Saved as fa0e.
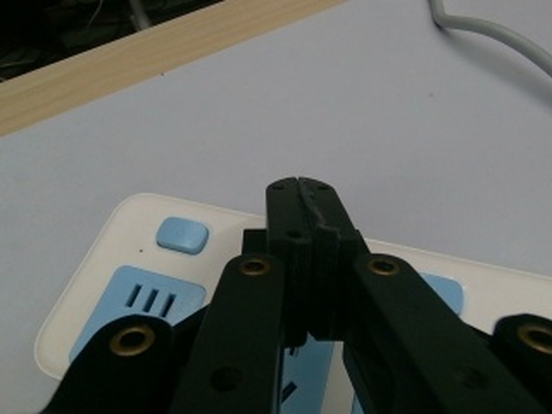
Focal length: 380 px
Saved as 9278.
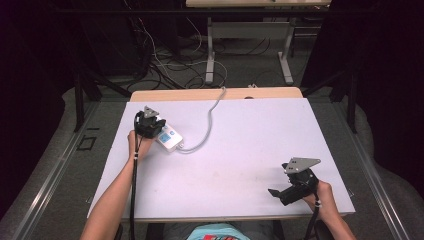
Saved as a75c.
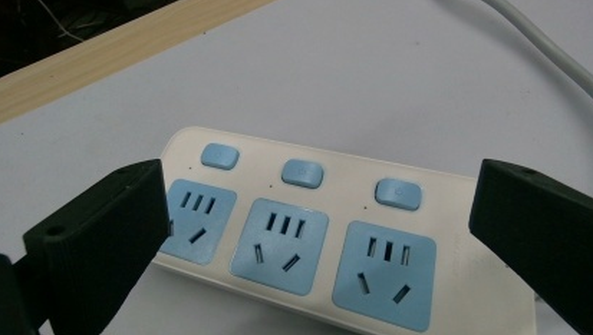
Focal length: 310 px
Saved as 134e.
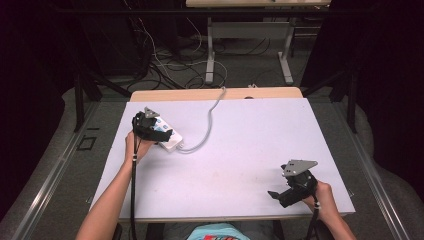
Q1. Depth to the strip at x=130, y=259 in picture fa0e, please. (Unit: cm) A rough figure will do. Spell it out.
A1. thirteen centimetres

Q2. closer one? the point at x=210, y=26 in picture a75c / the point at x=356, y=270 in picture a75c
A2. the point at x=356, y=270 in picture a75c

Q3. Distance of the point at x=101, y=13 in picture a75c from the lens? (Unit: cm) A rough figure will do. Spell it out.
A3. one hundred fifty-three centimetres

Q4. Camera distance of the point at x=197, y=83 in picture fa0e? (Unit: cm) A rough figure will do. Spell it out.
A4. twenty-three centimetres

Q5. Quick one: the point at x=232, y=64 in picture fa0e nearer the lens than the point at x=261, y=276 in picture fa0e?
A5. no

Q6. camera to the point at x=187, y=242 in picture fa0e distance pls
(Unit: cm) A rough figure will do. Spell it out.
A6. thirteen centimetres

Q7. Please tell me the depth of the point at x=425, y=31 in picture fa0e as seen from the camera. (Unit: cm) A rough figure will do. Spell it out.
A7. twenty-four centimetres

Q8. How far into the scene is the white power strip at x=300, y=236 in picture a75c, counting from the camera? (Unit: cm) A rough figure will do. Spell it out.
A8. thirteen centimetres

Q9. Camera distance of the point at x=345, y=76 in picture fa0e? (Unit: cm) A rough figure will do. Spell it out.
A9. twenty-two centimetres

